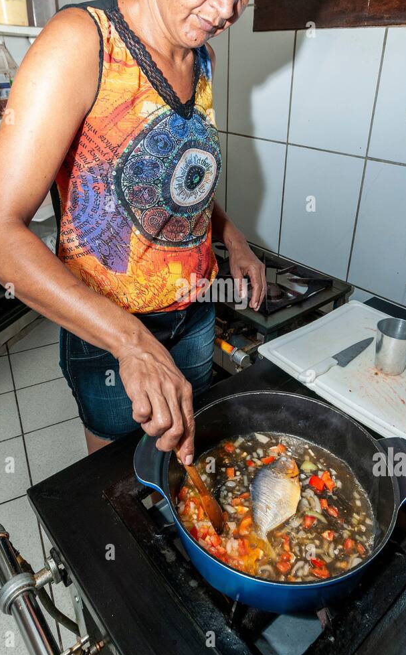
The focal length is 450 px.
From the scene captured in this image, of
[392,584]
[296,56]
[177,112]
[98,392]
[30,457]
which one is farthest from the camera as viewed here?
[30,457]

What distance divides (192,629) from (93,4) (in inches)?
38.3

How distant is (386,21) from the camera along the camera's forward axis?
1.08m

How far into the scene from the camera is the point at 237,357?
3.88 feet

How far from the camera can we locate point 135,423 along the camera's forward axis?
3.53 feet

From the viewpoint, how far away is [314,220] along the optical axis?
1445 millimetres

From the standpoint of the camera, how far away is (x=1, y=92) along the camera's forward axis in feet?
7.40

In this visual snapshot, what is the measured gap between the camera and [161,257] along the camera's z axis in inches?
37.5

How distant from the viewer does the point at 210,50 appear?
1048 millimetres

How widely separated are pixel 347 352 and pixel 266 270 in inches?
24.5

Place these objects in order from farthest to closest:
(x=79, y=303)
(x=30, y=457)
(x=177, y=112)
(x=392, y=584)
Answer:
(x=30, y=457) > (x=177, y=112) > (x=79, y=303) > (x=392, y=584)

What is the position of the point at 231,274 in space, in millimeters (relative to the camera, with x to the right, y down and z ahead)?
(82, -155, 1302)

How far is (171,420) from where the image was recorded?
0.64 meters

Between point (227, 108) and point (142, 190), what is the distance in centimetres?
95

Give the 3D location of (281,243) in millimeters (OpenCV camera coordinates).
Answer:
(281, -302, 1607)

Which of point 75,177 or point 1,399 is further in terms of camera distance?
point 1,399

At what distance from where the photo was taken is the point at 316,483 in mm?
741

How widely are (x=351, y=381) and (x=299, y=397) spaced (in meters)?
0.20

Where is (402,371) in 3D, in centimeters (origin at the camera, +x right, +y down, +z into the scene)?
(43, 9, 95)

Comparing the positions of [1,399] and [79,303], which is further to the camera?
[1,399]

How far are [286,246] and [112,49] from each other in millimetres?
961

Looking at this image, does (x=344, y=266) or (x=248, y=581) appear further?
(x=344, y=266)

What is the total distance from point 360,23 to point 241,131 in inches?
21.5
